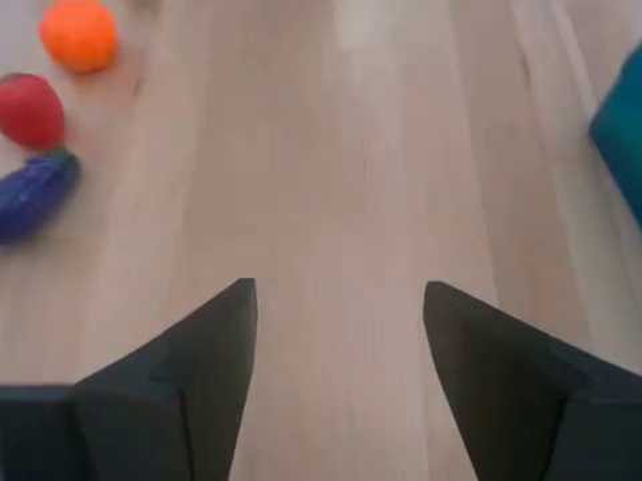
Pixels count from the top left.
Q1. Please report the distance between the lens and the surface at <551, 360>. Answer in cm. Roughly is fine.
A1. Close to 7 centimetres.

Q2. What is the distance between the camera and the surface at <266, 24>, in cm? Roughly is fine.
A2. Its depth is about 34 centimetres.

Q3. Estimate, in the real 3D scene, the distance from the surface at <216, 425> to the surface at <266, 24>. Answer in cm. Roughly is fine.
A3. Best guess: 34 centimetres.

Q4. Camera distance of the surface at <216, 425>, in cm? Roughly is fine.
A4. It's about 7 centimetres away.

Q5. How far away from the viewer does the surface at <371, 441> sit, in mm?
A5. Around 220 millimetres.

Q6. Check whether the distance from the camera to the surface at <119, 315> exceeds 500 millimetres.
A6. no

